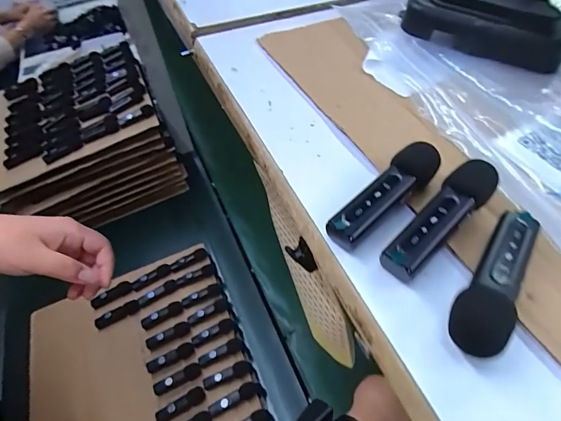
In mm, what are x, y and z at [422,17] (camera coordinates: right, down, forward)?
(93, -127, 244)

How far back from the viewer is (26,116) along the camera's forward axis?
0.77 meters

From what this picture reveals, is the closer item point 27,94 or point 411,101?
point 411,101

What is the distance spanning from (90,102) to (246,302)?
1.580 feet

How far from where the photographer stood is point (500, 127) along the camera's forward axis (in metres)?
0.20

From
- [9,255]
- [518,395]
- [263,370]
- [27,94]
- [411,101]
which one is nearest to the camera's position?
[518,395]

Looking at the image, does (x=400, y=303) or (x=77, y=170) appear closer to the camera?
(x=400, y=303)

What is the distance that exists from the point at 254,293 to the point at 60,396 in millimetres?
309

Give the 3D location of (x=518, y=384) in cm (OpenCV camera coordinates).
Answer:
(7.9, 5.8, 12.1)

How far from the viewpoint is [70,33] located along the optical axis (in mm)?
1375

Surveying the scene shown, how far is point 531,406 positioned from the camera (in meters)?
0.12

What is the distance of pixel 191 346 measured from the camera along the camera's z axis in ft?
1.91

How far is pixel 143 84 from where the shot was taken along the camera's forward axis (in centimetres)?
79.6

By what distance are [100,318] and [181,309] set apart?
12.5 centimetres

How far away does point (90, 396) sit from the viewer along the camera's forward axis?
56.2cm

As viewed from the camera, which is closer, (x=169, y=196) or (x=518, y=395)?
(x=518, y=395)

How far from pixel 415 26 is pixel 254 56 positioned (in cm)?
11.4

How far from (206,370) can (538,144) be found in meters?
0.51

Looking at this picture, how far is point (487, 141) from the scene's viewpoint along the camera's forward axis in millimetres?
193

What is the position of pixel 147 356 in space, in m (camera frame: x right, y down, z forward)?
(-0.195, 0.216, 0.585)

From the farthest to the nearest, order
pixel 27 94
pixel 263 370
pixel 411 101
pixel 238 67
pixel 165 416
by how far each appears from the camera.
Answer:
pixel 27 94 → pixel 263 370 → pixel 165 416 → pixel 238 67 → pixel 411 101

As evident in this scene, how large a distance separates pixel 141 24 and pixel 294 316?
0.57 metres

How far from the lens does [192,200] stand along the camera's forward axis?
0.82 m
